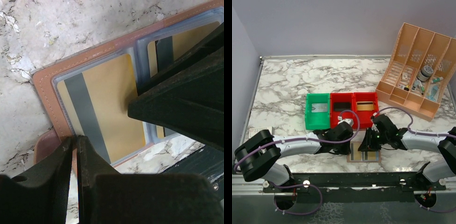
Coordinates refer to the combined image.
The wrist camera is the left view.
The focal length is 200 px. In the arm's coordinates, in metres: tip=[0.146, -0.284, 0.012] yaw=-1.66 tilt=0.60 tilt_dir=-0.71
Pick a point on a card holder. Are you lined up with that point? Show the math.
Card holder: pixel (46, 89)
Where the gripper would land if lowered vertically: (72, 136)
Offset right in the picture ≈ -0.018 m
Offset up in the picture ≈ 0.039 m
Picture right, in the arm's axes = (cos(yaw), sin(yaw)) = (cos(-1.66), sin(-1.66)) = (-0.089, -0.996)
Picture up, in the arm's axes = (-sin(yaw), cos(yaw)) = (0.996, -0.089)
Move = offset right × picture right + offset up × picture up = -0.018 × (-0.089, -0.996) + 0.039 × (0.996, -0.089) = (0.040, 0.014) m
New position = tip + move = (0.146, -0.284) + (0.040, 0.014) = (0.186, -0.270) m
Length of the move = √(0.040² + 0.014²) = 0.042 m
Lined up (within 0.02 m)? 0.042 ≥ 0.02, so no
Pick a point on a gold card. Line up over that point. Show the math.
Gold card: pixel (104, 107)
Where the gripper would land if lowered vertically: (72, 136)
Offset right in the picture ≈ 0.023 m
Offset up in the picture ≈ 0.022 m
Picture right, in the arm's axes = (cos(yaw), sin(yaw)) = (cos(-1.66), sin(-1.66)) = (-0.089, -0.996)
Picture up, in the arm's axes = (-sin(yaw), cos(yaw)) = (0.996, -0.089)
Move = offset right × picture right + offset up × picture up = 0.023 × (-0.089, -0.996) + 0.022 × (0.996, -0.089) = (0.020, -0.025) m
New position = tip + move = (0.146, -0.284) + (0.020, -0.025) = (0.166, -0.309) m
Length of the move = √(0.020² + (-0.025)²) = 0.032 m
Lined up to begin with (within 0.02 m)? 0.032 ≥ 0.02, so no
